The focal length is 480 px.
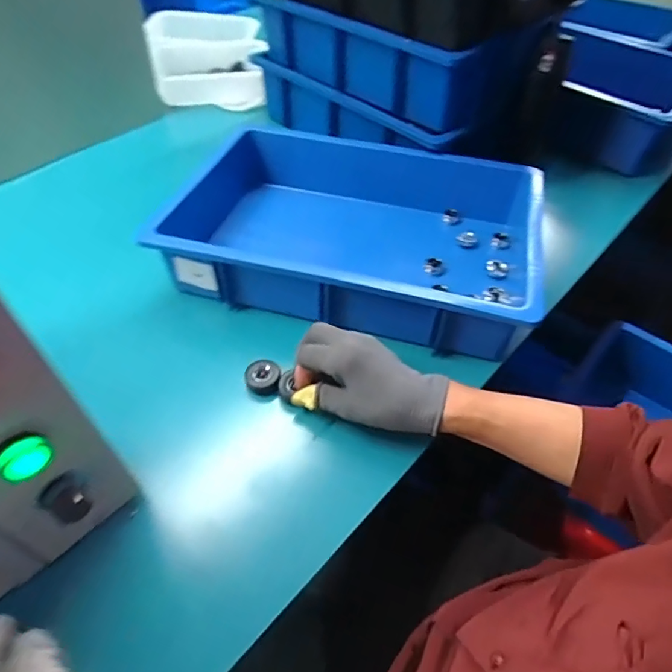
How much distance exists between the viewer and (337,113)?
74.6cm

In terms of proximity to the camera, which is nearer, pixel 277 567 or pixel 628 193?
pixel 277 567

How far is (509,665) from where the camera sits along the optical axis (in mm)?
331

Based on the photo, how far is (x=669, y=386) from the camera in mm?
769

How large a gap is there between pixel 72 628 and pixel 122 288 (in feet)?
1.470

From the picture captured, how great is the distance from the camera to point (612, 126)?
2.634 ft

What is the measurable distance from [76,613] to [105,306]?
43.1 centimetres

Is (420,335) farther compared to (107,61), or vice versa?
(107,61)

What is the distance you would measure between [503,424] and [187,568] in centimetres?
30.4

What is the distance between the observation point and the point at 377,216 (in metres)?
0.729

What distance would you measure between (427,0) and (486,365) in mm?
453

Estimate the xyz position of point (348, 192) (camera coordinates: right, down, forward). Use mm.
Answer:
(20, -224, 745)

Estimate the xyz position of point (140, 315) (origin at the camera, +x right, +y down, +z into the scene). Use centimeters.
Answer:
(-28.3, -3.0, 69.5)

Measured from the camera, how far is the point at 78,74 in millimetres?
719

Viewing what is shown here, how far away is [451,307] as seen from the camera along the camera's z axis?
0.481m

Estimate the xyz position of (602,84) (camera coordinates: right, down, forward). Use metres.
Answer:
(0.450, -0.425, 0.809)

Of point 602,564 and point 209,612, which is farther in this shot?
point 209,612

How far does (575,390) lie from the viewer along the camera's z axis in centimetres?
82.8

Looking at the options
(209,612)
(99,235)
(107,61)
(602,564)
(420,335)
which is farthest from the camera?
(107,61)

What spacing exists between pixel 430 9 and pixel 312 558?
651mm

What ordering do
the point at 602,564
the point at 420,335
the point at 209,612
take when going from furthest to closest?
the point at 420,335, the point at 209,612, the point at 602,564

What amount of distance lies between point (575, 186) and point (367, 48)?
403mm

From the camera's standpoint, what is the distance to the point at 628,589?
11.52 inches
